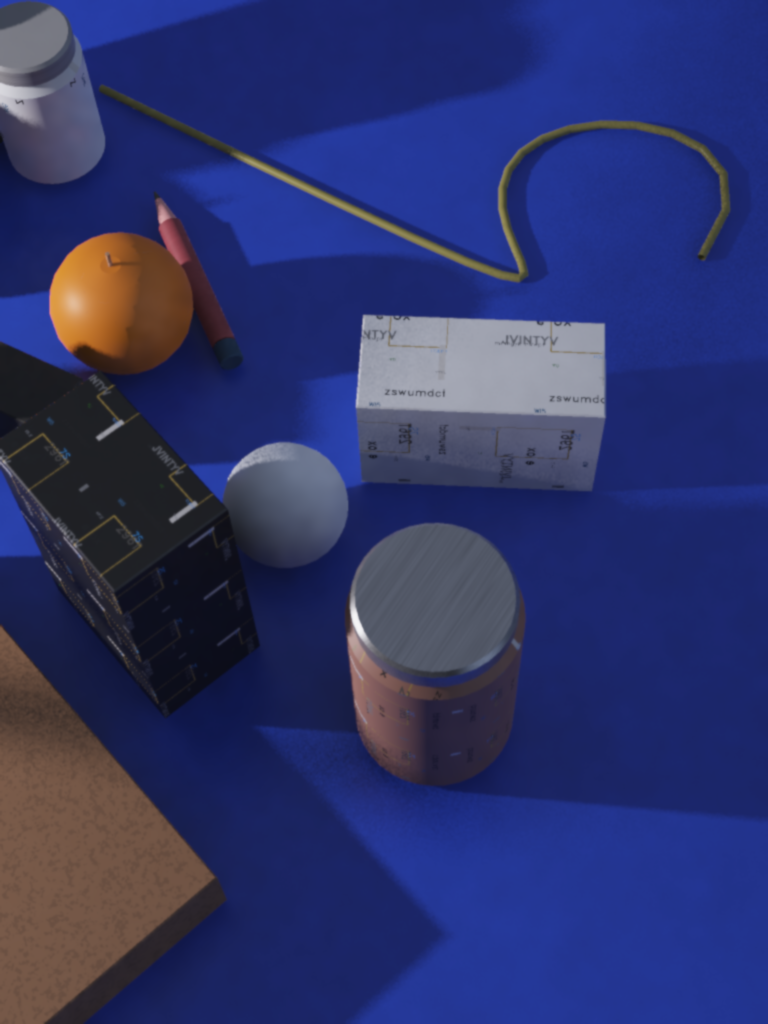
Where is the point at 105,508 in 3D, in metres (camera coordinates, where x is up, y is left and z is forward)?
(0.002, 0.124, 0.723)

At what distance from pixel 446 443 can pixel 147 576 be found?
0.692ft

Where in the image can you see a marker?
(199, 288)

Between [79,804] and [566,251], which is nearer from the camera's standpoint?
[79,804]

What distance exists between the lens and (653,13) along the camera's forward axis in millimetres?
1063

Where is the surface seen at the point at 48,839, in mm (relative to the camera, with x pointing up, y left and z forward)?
(-156, 160, 771)

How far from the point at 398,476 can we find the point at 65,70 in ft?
1.01

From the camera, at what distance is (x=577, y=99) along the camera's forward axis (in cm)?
103.1

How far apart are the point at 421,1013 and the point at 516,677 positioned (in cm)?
16.8

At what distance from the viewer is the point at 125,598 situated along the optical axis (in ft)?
2.35

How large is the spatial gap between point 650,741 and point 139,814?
0.856ft

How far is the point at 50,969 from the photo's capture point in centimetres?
74.3

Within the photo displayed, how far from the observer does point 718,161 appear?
99.9cm

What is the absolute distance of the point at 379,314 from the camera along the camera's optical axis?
3.141ft

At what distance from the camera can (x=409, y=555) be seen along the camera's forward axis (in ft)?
2.37

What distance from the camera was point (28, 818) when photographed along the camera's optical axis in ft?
2.55

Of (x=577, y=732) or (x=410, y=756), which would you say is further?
(x=577, y=732)
